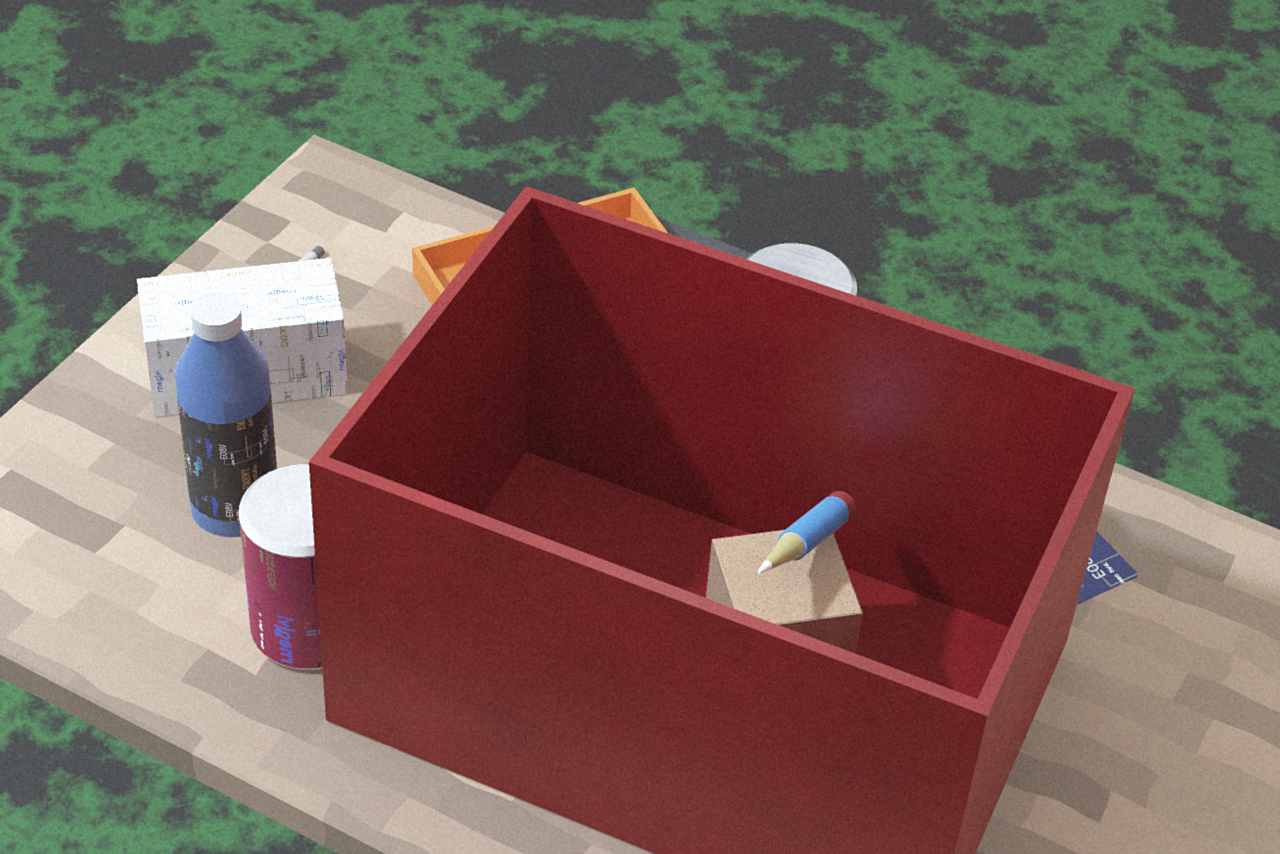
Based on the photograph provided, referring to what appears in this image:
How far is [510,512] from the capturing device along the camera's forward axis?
5.119ft

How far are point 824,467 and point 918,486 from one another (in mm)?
61

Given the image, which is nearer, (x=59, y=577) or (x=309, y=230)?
(x=59, y=577)

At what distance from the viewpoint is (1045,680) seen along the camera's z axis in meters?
1.452

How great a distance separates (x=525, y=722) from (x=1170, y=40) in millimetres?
2055

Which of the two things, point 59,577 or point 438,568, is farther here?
point 59,577

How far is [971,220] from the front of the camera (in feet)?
9.394

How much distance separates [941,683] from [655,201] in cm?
145.5

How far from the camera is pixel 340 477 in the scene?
4.197ft

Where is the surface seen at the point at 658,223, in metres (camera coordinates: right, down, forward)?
(0.013, -0.146, 1.738)

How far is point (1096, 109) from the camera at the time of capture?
3.030 m

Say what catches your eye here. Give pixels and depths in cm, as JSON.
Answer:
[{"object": "marker", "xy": [811, 530], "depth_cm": 141.5}, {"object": "bottle", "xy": [223, 413], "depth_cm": 146.2}]

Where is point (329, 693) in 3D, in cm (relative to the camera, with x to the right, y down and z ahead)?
(-18.2, 15.6, 141.7)

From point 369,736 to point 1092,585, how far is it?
471mm

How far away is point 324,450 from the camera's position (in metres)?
1.289

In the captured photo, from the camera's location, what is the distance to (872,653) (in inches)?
58.71

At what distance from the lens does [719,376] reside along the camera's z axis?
58.16 inches
